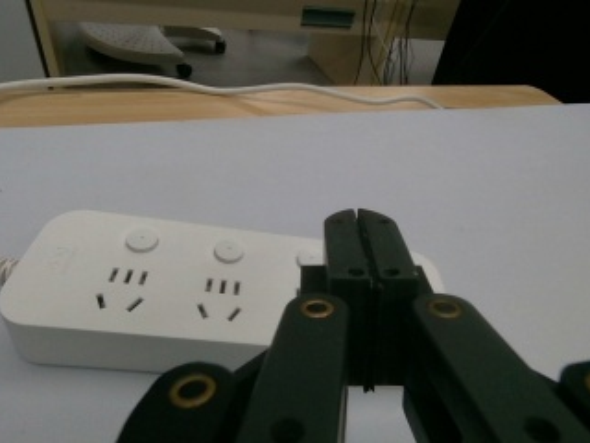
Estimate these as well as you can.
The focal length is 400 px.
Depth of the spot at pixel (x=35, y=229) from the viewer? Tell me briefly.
Estimated at 23.1 cm.

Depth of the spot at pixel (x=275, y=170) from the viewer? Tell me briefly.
Estimated at 31.3 cm.

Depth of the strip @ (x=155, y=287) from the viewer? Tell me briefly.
Estimated at 18.0 cm.

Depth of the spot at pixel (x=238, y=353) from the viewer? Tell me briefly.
Estimated at 17.3 cm.

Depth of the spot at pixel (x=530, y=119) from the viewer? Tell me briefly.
Estimated at 48.8 cm.

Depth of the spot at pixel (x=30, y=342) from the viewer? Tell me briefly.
Estimated at 16.7 cm.

